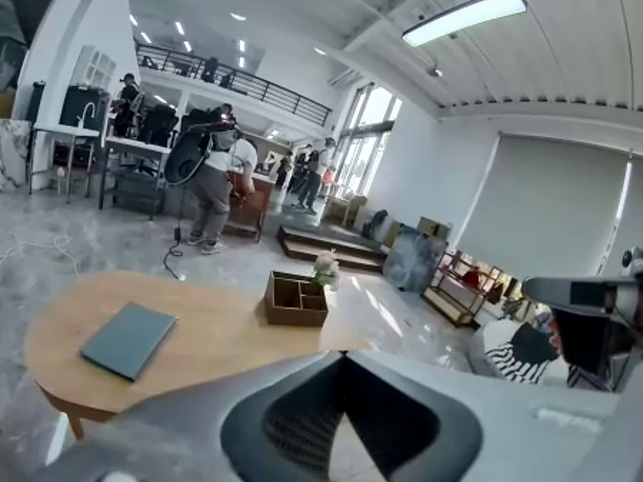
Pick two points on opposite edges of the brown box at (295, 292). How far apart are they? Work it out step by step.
True size ≈ 16.9 cm
Edges: (294, 325), (297, 275)
Apparent size = √((297 - 294)² + (325 - 275)²) = 50 px
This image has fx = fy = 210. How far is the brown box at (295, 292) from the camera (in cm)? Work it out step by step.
Depth = focal length · true size / apparent size = 210 · 16.9 / 50 = 71.0 cm
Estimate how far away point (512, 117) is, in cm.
207.6
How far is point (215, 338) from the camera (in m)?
0.487
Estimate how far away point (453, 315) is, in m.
2.122
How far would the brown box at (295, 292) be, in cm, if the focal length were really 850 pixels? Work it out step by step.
Depth = focal length · true size / apparent size = 850 · 16.9 / 50 = 287.3 cm
